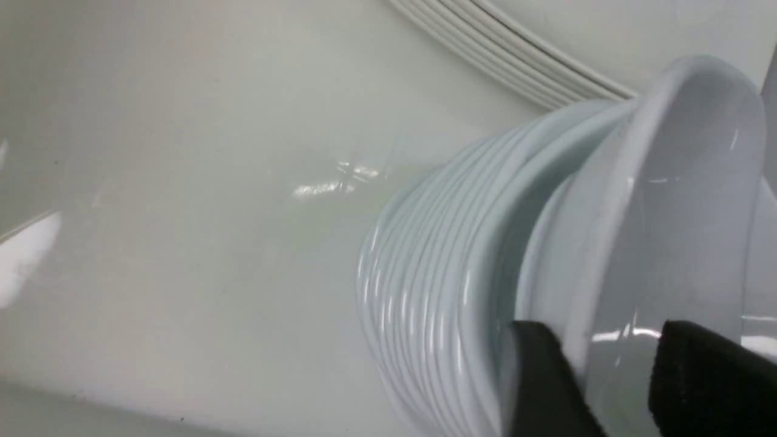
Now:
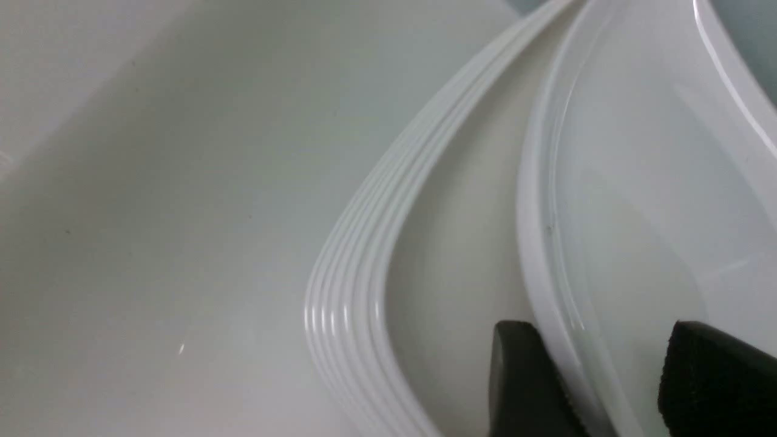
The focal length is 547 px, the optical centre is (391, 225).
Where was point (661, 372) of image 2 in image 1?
on the gripper
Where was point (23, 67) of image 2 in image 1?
out of view
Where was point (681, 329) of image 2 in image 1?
on the gripper
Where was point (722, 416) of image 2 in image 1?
on the gripper
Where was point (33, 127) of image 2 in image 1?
out of view
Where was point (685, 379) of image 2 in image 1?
on the gripper
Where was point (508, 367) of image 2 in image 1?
on the gripper
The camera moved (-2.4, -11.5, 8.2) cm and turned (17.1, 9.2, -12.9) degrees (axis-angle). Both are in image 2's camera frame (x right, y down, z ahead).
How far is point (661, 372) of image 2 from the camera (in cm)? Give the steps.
Same point in image 1: it moves with the camera, so can't triangulate
Estimated depth ≈ 10.8 cm
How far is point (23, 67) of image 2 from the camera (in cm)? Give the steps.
Same point in image 1: out of view, so can't triangulate
Estimated depth ≈ 17.7 cm
